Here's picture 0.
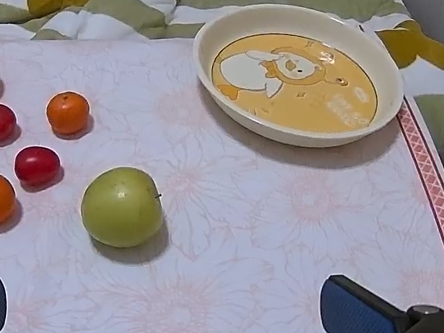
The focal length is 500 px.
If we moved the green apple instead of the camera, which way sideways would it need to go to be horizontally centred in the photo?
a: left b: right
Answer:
b
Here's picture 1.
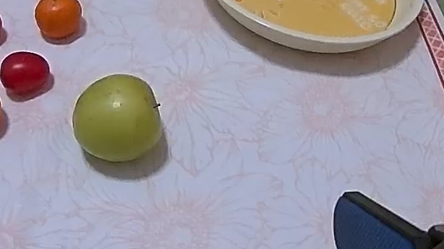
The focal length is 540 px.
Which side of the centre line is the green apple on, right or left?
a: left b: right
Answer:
a
